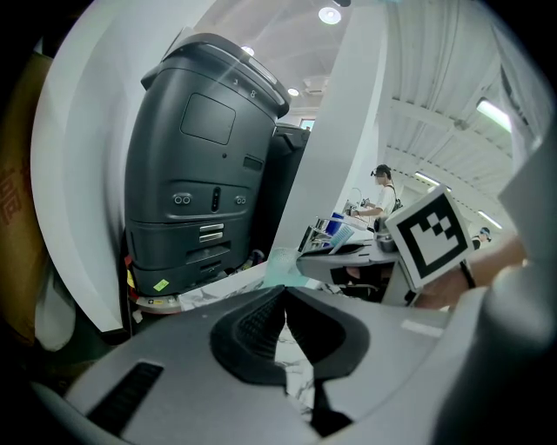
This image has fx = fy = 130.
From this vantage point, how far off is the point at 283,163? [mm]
786 millimeters
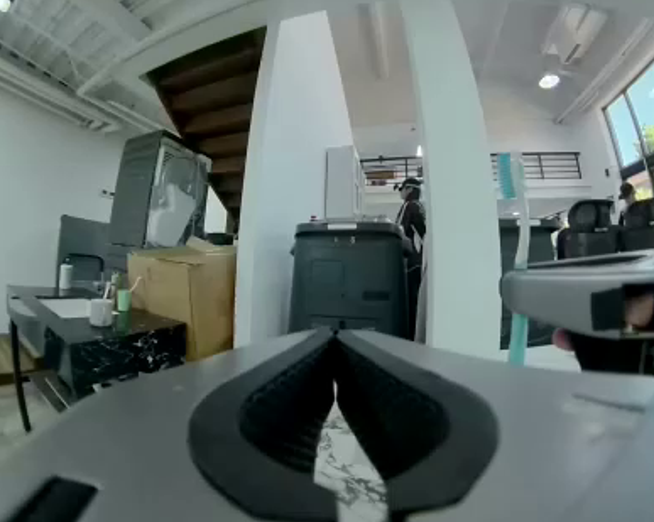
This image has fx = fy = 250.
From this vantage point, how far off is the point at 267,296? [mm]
1335 millimeters
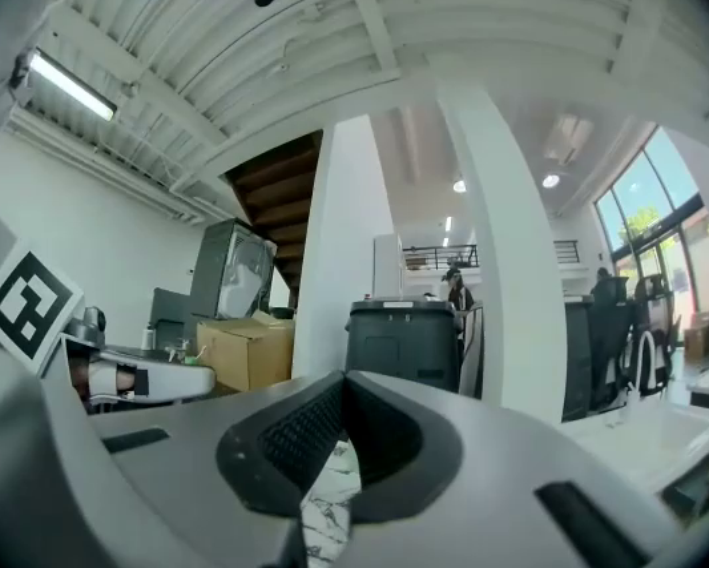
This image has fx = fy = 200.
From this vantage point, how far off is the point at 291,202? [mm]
2156 millimeters
